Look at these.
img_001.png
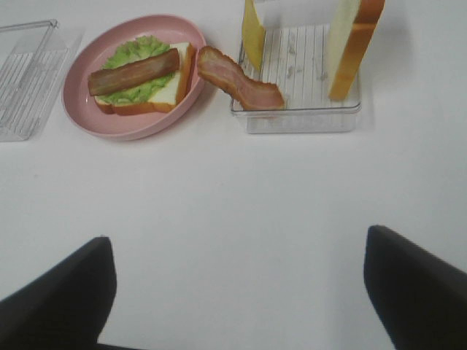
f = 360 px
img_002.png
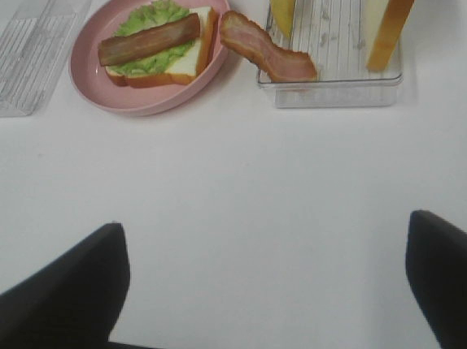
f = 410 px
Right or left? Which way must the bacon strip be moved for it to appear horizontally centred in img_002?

Right

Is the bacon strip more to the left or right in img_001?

Left

